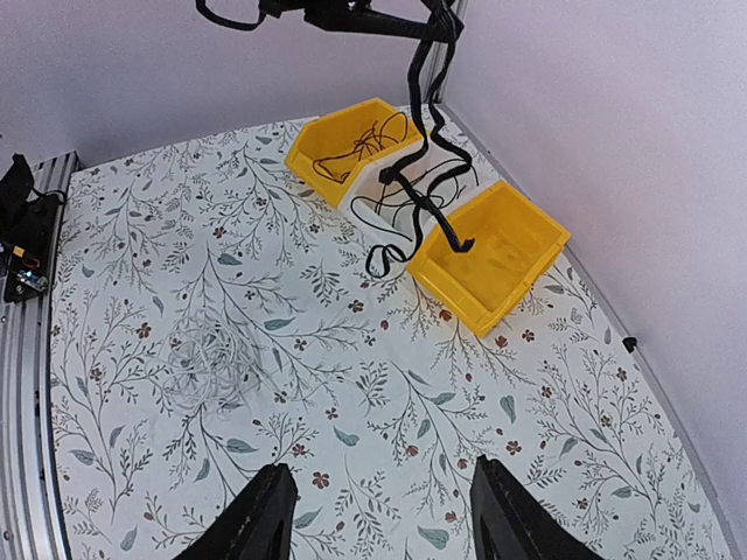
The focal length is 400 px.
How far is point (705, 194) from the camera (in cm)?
34.1
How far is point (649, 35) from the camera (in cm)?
33.6
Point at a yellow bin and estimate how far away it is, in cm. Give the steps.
Position in the image: (483, 282)
Edge pixels: (450, 215), (529, 290)
Size in pixels = √((529 − 450)² + (290 − 215)²) = 109 px
Physical size ≈ 12.3 cm
Distance = focal length × physical size / size in pixels = 400 × 12.3 / 109 = 45.1 cm
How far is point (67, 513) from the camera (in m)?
0.266
